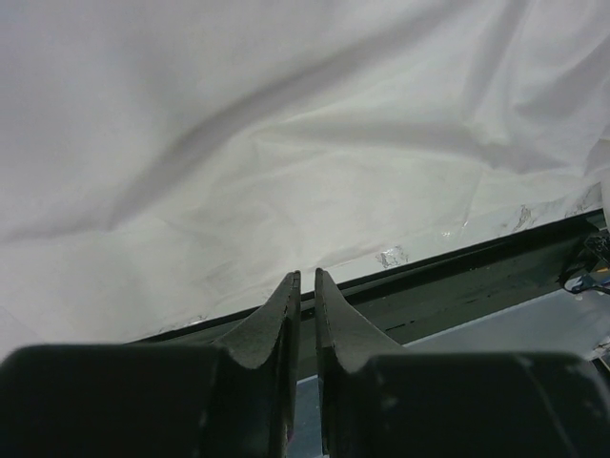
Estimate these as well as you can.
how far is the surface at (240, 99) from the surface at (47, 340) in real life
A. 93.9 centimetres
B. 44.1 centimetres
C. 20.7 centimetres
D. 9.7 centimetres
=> C
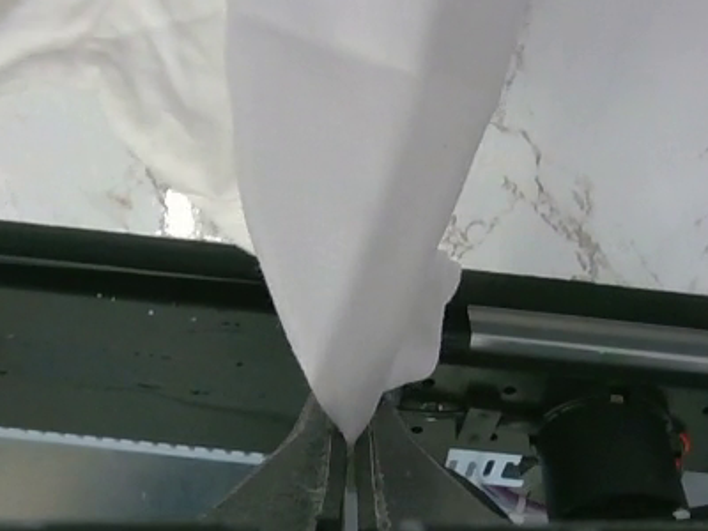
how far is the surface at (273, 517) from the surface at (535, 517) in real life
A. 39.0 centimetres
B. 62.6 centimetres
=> A
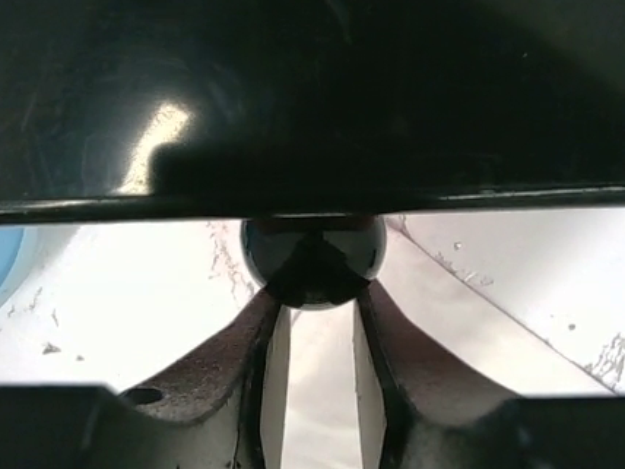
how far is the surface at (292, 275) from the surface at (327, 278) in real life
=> 0.7 centimetres
